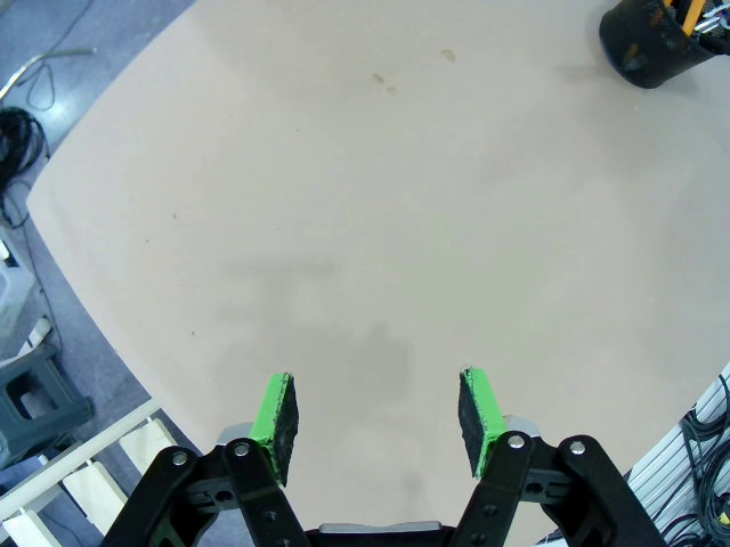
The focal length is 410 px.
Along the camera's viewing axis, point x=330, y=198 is 29.5 centimetres out.
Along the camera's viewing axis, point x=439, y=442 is 31.5 centimetres out.
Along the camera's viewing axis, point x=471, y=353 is 30.6 centimetres out.
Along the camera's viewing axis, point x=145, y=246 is 30.2 centimetres out.
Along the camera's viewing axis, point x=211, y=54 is 28.3 centimetres out.
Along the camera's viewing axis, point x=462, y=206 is 29.3 centimetres out.
